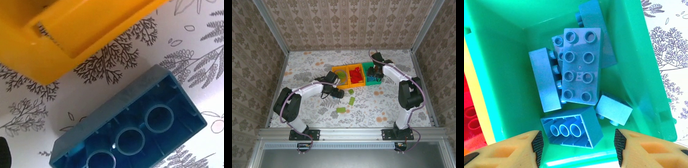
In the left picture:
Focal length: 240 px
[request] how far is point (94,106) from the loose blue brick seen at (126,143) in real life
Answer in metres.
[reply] 0.025
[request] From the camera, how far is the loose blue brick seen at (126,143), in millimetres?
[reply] 112
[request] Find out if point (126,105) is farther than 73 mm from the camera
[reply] yes
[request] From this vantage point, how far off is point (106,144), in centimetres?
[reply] 10.9
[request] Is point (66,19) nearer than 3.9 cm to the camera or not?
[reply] no
